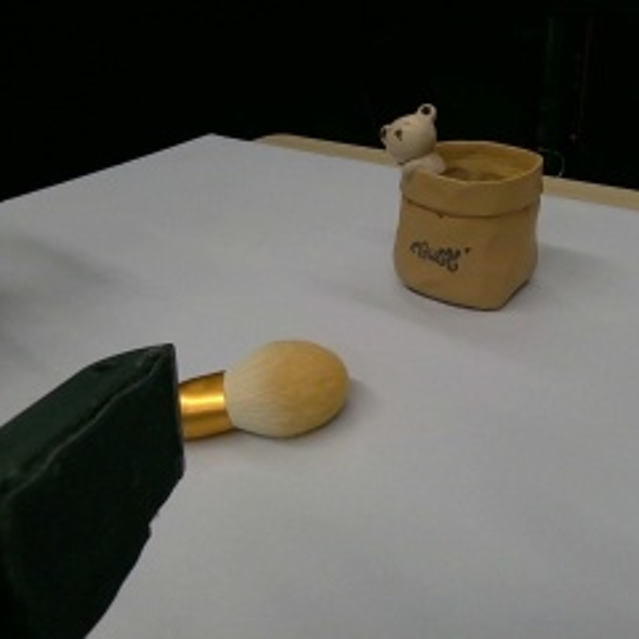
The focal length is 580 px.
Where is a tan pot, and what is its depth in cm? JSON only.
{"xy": [467, 227], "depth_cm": 30.4}
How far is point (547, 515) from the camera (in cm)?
21.0
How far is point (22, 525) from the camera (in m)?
0.06
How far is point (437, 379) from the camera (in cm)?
28.2
